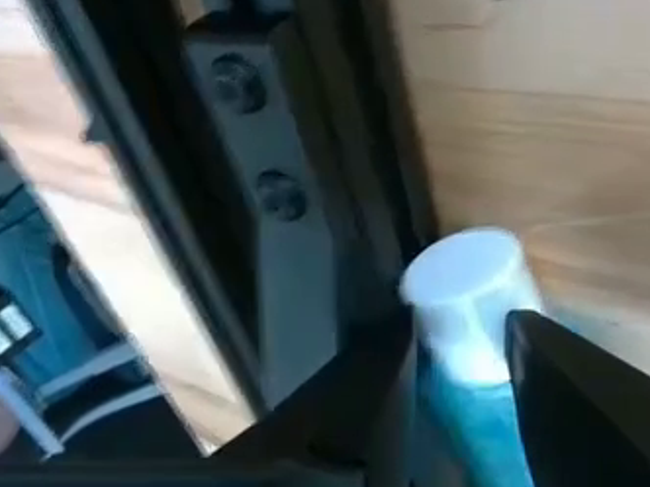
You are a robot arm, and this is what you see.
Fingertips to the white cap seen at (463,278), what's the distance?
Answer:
roughly 0.010 m
